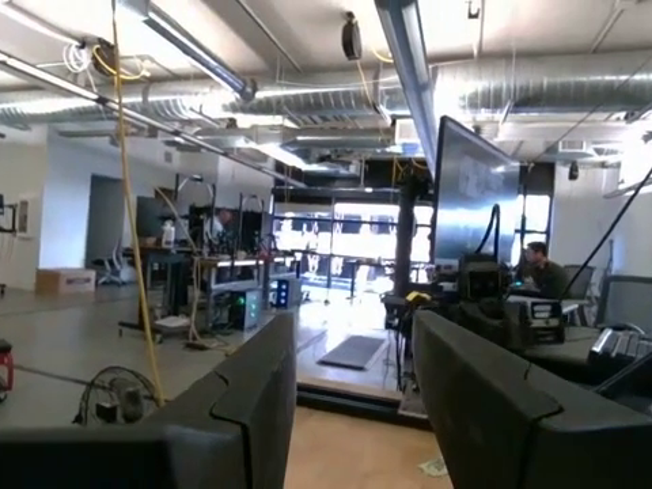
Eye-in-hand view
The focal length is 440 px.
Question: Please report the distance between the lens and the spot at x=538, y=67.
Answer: ~3.79 meters

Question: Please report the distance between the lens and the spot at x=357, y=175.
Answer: ~5.54 meters

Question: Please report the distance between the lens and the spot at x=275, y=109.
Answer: ~4.57 meters

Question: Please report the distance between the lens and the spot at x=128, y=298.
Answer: ~5.79 meters

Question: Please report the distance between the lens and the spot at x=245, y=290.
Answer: ~5.05 meters

